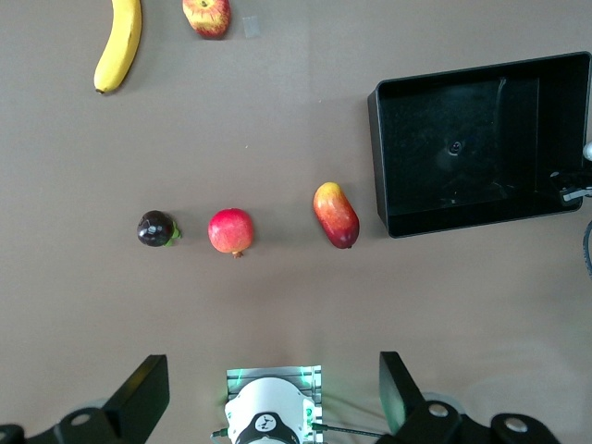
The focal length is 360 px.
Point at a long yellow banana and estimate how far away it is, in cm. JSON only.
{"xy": [117, 55], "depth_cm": 55.0}
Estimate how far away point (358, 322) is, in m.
0.72
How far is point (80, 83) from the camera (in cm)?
58.4
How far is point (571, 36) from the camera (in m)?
0.60
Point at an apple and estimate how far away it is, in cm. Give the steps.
Location: (208, 16)
Edge pixels: (188, 18), (230, 18)
Apparent size = 230 - 188 = 42 px
Actual size ≈ 6.2 cm
Depth = focal length · actual size / apparent size = 360 · 6.2 / 42 = 53.1 cm
